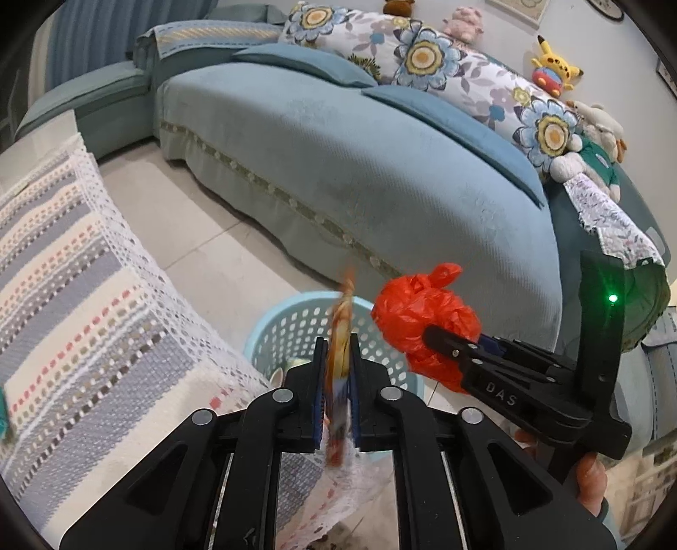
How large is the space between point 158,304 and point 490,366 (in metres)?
0.24

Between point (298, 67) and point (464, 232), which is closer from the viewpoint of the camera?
point (464, 232)

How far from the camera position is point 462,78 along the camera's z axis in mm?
651

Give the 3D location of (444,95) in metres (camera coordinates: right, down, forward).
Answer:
(0.384, -0.673, 0.715)

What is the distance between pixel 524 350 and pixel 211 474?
216 millimetres

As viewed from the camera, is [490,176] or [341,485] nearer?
[341,485]

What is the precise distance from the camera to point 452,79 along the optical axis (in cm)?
67.3

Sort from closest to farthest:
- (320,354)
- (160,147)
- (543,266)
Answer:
(320,354), (543,266), (160,147)

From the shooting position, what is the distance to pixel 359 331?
0.47m

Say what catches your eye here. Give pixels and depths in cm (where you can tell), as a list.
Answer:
- light blue basket (275, 334): 40.2 cm
- tabletop (76, 295)

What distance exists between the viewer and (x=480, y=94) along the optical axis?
25.47 inches

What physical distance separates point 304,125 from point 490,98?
700 millimetres

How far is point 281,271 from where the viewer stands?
29.39 inches

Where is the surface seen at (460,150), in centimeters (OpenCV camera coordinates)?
(33.6, -35.8, 59.9)

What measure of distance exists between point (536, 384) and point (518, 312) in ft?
1.42

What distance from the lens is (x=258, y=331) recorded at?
347mm

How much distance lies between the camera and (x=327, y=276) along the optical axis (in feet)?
2.36

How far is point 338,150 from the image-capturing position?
48.6cm
